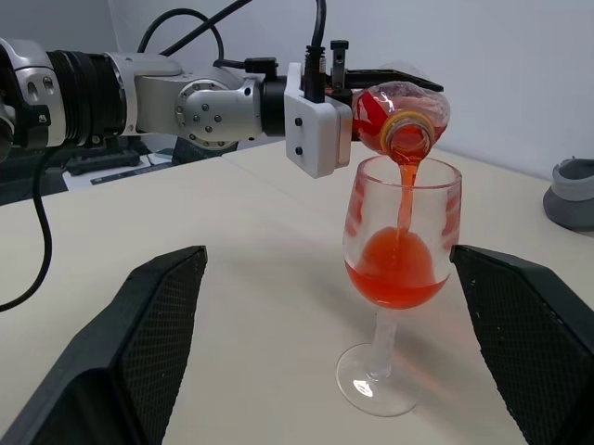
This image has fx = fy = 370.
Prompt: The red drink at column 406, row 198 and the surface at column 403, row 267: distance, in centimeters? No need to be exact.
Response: 4cm

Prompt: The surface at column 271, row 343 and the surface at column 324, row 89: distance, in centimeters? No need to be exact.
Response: 22cm

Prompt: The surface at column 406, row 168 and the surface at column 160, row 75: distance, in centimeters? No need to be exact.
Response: 20cm

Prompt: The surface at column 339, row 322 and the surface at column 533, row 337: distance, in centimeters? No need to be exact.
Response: 29cm

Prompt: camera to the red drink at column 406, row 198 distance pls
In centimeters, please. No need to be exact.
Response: 19cm

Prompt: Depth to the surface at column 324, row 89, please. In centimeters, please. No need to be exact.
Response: 23cm

